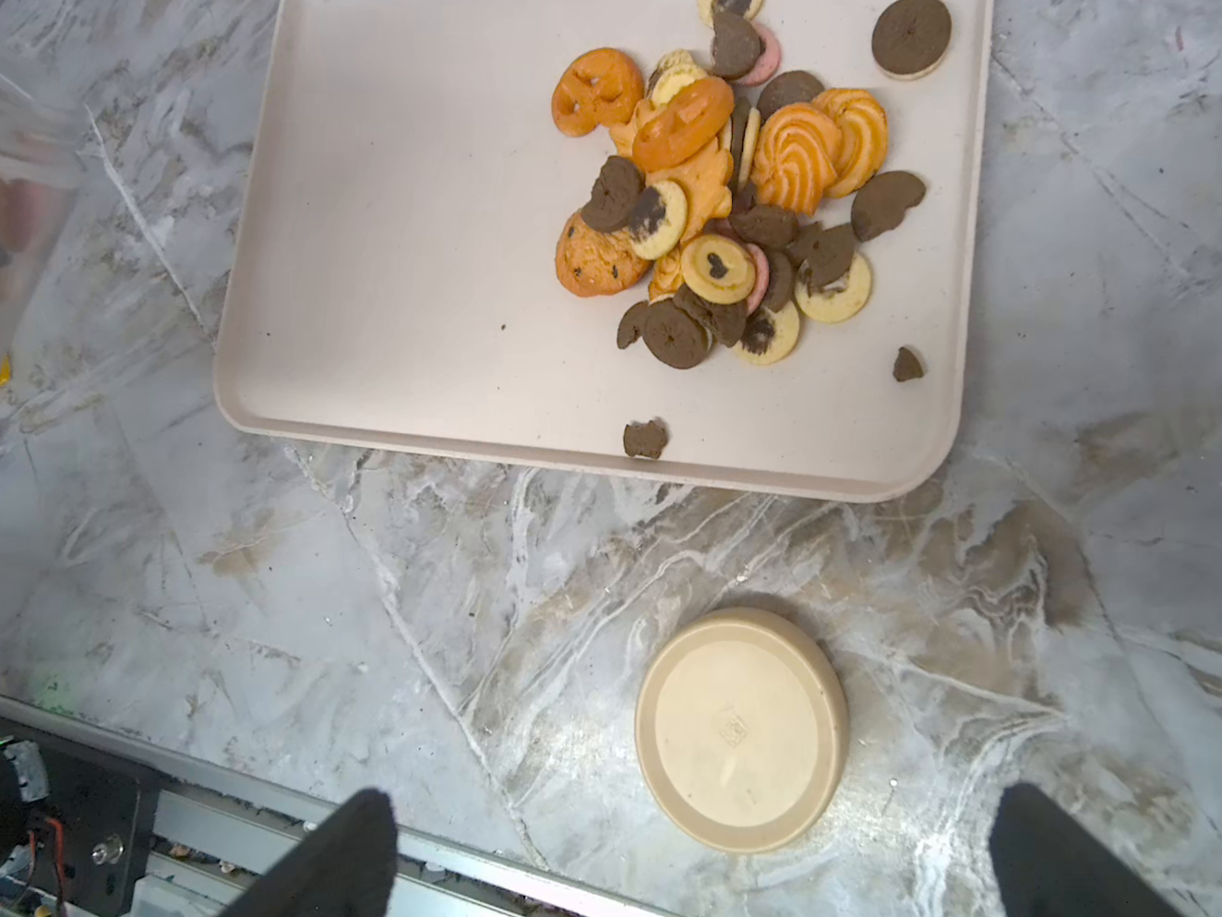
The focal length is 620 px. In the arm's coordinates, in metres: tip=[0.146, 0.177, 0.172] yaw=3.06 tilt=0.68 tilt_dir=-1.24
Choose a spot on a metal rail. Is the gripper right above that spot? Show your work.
Metal rail: pixel (496, 896)
Spot straight below the gripper: (817, 672)
Gap right in the picture ~ -0.145 m
Gap up in the picture ~ -0.102 m
Picture right, in the arm's axes = (cos(yaw), sin(yaw)) = (cos(3.06), sin(3.06)) = (-0.997, 0.082)
Picture up, in the arm's axes = (-sin(yaw), cos(yaw)) = (-0.082, -0.997)
Move = gap right * picture right + gap up * picture up = -0.145 * (-0.997, 0.082) + (-0.102) * (-0.082, -0.997) = (0.153, 0.090) m
Goal = tip + move = (0.146, 0.177) + (0.153, 0.090) = (0.299, 0.267) m
Length of the move = sqrt(0.153**2 + 0.090**2) = 0.178 m
Lined up (within 0.02 m)? 0.178 >= 0.02, so no
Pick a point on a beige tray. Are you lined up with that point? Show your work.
Beige tray: pixel (419, 202)
Spot straight below the gripper: (817, 672)
Gap right in the picture ~ -0.203 m
Gap up in the picture ~ 0.209 m
Picture right, in the arm's axes = (cos(yaw), sin(yaw)) = (cos(3.06), sin(3.06)) = (-0.997, 0.082)
Picture up, in the arm's axes = (-sin(yaw), cos(yaw)) = (-0.082, -0.997)
Move = gap right * picture right + gap up * picture up = -0.203 * (-0.997, 0.082) + 0.209 * (-0.082, -0.997) = (0.185, -0.225) m
Goal = tip + move = (0.146, 0.177) + (0.185, -0.225) = (0.331, -0.048) m
Length of the move = sqrt(0.185**2 + (-0.225)**2) = 0.291 m
Lined up (within 0.02 m)? 0.291 >= 0.02, so no
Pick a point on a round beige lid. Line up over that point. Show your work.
Round beige lid: pixel (741, 730)
Spot straight below the gripper: (817, 672)
Gap right in the picture ~ -0.028 m
Gap up in the picture ~ -0.022 m
Picture right, in the arm's axes = (cos(yaw), sin(yaw)) = (cos(3.06), sin(3.06)) = (-0.997, 0.082)
Picture up, in the arm's axes = (-sin(yaw), cos(yaw)) = (-0.082, -0.997)
Move = gap right * picture right + gap up * picture up = -0.028 * (-0.997, 0.082) + (-0.022) * (-0.082, -0.997) = (0.030, 0.020) m
Goal = tip + move = (0.146, 0.177) + (0.030, 0.020) = (0.176, 0.197) m
Length of the move = sqrt(0.030**2 + 0.020**2) = 0.036 m
Lined up before the move (within 0.02 m)? 0.036 >= 0.02, so no
